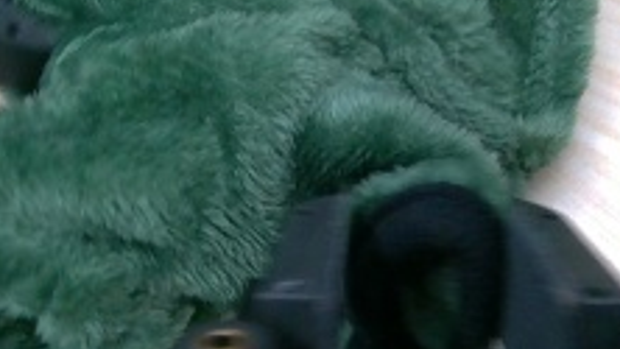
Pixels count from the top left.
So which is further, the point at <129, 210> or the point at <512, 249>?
The point at <129, 210>
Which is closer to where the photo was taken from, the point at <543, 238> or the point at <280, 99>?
The point at <543, 238>
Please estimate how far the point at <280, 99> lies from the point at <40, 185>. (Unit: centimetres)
5.2 centimeters
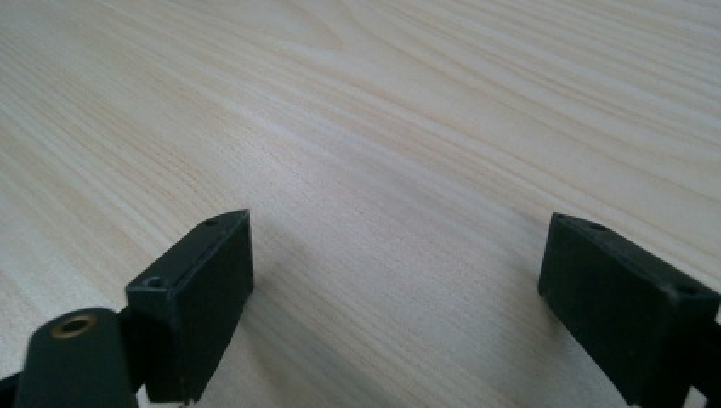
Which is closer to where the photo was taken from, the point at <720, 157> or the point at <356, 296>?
The point at <356, 296>
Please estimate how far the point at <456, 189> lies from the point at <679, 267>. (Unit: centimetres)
6.7 centimeters
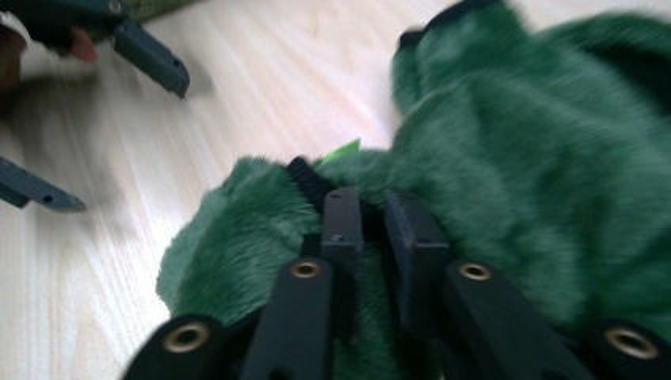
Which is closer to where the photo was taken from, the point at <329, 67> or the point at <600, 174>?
The point at <600, 174>
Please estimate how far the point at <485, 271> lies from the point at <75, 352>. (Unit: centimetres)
16.0 centimeters
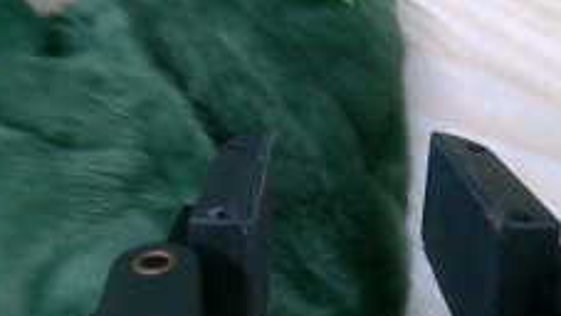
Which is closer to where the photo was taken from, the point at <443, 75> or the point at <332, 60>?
The point at <332, 60>
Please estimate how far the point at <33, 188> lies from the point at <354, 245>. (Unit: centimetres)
6.8 centimeters
